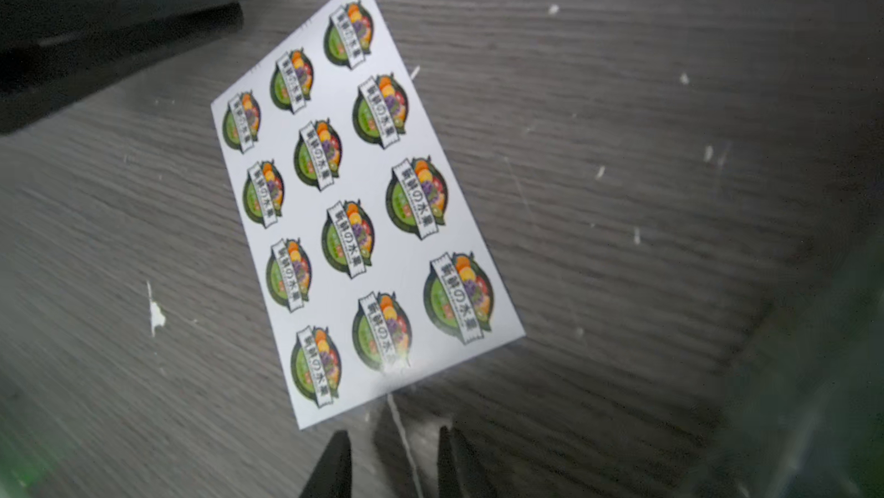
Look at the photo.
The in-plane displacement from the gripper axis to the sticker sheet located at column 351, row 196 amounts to 17 millimeters left and 46 millimeters up.
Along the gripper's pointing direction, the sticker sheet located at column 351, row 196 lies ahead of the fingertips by 45 millimeters.
